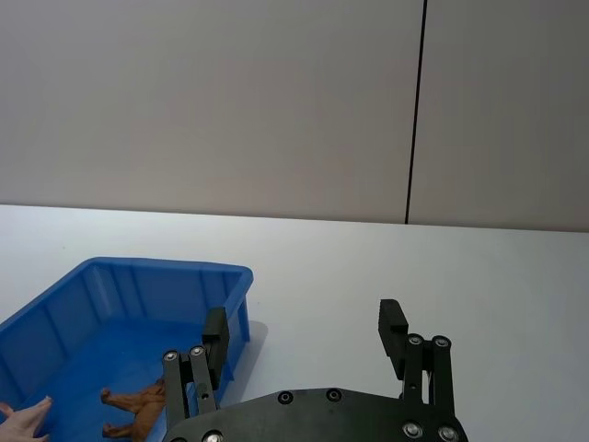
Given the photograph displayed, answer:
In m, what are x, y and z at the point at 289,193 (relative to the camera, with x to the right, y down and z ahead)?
(-0.006, -0.044, 0.584)

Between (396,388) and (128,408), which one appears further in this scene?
(396,388)

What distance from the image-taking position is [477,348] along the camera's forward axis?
32.9 centimetres

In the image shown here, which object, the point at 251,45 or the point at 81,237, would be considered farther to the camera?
the point at 81,237

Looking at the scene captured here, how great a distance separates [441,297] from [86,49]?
60.5cm

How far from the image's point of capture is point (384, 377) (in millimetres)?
308

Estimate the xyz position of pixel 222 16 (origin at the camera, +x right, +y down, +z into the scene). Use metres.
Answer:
(-0.096, -0.278, 0.487)

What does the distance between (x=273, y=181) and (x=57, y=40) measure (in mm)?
391

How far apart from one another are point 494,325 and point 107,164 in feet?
2.044

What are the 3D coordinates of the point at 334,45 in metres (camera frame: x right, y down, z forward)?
(0.054, -0.232, 0.475)

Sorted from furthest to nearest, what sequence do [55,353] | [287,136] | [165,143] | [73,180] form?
[73,180]
[165,143]
[287,136]
[55,353]

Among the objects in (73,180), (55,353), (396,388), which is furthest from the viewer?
(73,180)

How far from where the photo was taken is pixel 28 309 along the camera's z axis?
0.974 feet

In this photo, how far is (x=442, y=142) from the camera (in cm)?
49.9

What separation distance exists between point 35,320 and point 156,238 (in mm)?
258

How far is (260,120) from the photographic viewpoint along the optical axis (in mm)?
540

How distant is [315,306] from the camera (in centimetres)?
39.5

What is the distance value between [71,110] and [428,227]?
0.602 meters

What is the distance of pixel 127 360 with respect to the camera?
333mm

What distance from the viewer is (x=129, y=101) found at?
567 mm

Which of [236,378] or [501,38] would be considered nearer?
[236,378]

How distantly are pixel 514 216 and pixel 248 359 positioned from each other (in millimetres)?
428

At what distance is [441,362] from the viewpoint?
5.60 inches
